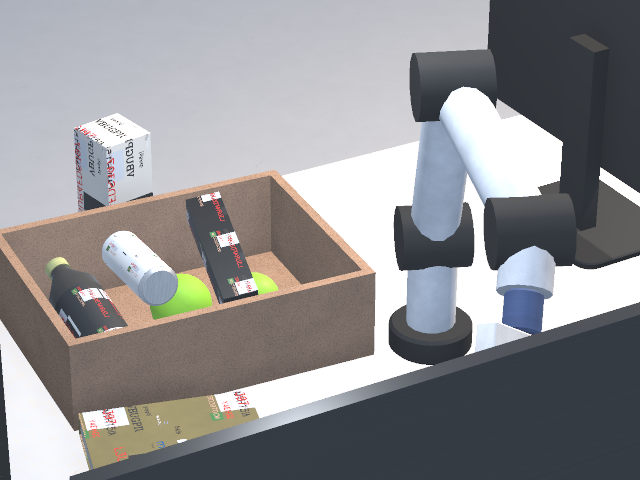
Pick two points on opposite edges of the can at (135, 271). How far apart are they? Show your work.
Real size: about 5.3 cm
Endpoints: (125, 283), (154, 253)
Size in pixels = sqrt((154 - 125)^2 + (283 - 253)^2) = 42 px
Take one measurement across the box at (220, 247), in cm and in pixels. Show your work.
Real size: about 4.9 cm
Endpoints: (201, 255), (237, 241)
Size in pixels = sqrt((237 - 201)^2 + (255 - 241)^2) = 39 px
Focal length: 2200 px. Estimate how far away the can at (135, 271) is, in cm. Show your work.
Distance from the camera = focal length * real size / size in pixels = 2200 * 5.3 / 42 = 277.6 cm
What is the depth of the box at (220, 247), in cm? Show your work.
Distance from the camera = focal length * real size / size in pixels = 2200 * 4.9 / 39 = 276.4 cm
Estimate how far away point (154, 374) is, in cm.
263.7
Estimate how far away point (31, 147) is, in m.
5.298
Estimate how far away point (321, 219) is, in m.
2.830
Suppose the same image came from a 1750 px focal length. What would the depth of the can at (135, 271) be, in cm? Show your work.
Distance from the camera = focal length * real size / size in pixels = 1750 * 5.3 / 42 = 220.8 cm
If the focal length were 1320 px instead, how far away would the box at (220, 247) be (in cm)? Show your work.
Distance from the camera = focal length * real size / size in pixels = 1320 * 4.9 / 39 = 165.8 cm
